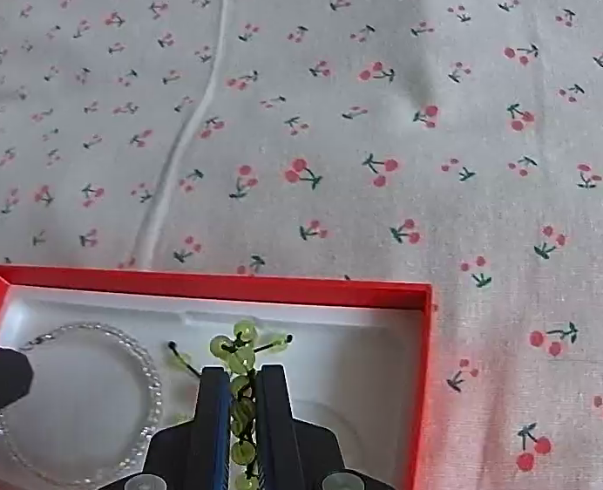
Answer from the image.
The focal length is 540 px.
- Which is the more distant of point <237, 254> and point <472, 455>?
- point <237, 254>
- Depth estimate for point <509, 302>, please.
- about 19 centimetres
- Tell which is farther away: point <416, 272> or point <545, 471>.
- point <416, 272>
